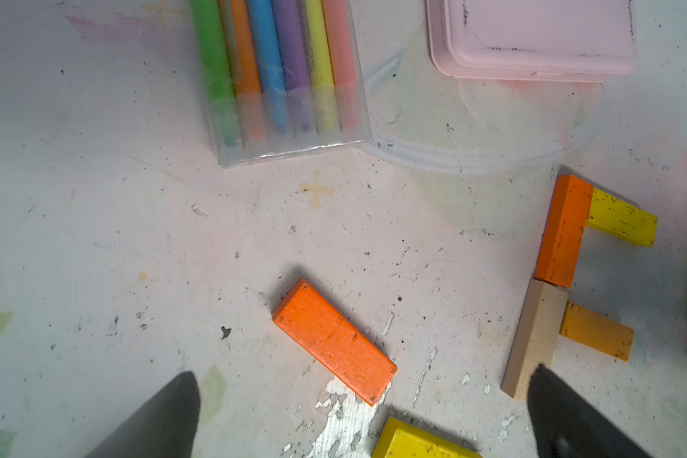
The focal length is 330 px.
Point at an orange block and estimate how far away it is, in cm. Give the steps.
Location: (308, 319)
Opposite edges: (284, 297), (387, 386)
Span in the image = sqrt((387 - 284)^2 + (386 - 297)^2) = 136 px
Real span: about 9.1 cm
Distance from the camera = focal length * real span / span in the image = 330 * 9.1 / 136 = 22.1 cm
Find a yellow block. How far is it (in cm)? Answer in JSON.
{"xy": [617, 217], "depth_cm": 30.3}
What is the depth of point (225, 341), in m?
0.205
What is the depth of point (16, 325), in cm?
17.1
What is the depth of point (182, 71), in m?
0.200
